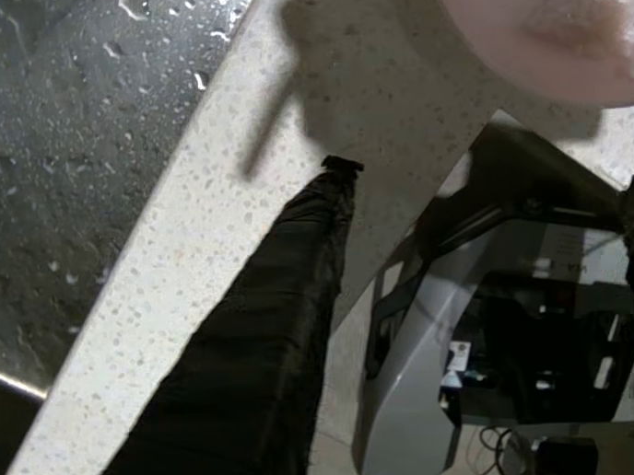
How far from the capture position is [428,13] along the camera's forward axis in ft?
0.791

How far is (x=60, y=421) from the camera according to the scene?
348mm

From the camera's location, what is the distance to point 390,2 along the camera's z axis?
9.49 inches

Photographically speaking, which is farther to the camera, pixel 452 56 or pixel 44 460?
pixel 44 460

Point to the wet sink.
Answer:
[19, 86]

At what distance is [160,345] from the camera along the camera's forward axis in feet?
1.051

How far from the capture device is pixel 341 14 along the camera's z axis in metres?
0.245

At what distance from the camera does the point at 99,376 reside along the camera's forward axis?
0.334 meters

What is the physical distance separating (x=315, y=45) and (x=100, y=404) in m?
0.219

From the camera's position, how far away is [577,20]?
0.759 ft

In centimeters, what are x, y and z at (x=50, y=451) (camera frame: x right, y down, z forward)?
(-14.2, 11.7, 35.9)

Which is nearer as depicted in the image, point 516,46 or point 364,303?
point 516,46

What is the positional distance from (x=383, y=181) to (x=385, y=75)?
0.048 m

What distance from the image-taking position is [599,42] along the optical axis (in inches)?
9.14

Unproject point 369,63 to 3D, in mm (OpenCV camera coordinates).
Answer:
(23, -73, 253)

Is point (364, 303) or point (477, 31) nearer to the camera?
point (477, 31)

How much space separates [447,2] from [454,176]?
0.080 meters

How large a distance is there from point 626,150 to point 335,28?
140mm
